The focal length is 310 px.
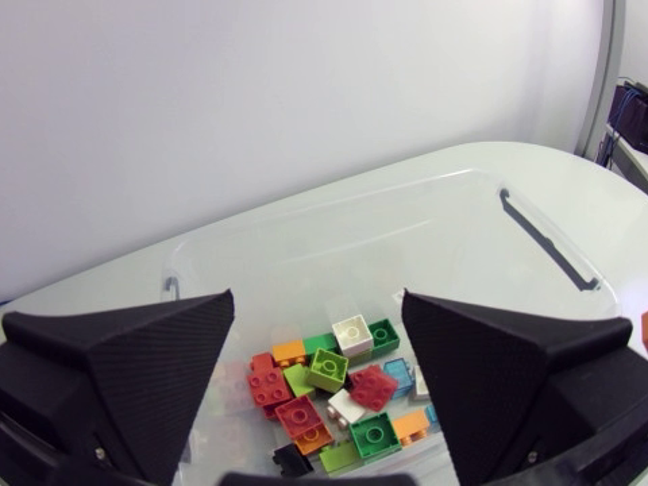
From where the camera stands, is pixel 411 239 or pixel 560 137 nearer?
pixel 411 239

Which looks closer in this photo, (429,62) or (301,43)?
(301,43)

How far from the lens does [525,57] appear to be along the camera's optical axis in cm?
59.1

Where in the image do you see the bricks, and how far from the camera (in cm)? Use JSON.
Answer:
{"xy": [328, 367], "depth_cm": 27.1}

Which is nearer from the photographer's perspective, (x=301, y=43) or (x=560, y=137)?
(x=301, y=43)

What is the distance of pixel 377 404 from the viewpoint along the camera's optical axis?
9.56 inches

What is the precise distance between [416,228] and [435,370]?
194 millimetres

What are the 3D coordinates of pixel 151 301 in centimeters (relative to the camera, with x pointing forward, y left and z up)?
(38.1, 24.3, -8.7)

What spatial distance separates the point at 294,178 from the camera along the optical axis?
53.5 centimetres

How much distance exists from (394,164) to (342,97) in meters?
0.189

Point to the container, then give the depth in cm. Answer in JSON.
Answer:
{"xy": [301, 257], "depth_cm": 24.1}

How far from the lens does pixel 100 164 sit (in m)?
0.351

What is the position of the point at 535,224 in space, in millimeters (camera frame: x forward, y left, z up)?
(208, -173, 12)

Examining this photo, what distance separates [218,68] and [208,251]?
29.2 cm

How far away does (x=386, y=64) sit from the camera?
1.516 feet

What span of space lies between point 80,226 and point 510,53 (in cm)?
100.9

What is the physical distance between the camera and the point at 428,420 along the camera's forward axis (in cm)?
23.0

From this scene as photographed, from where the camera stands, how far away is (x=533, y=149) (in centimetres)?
64.1

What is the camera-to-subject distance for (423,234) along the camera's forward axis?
268 millimetres
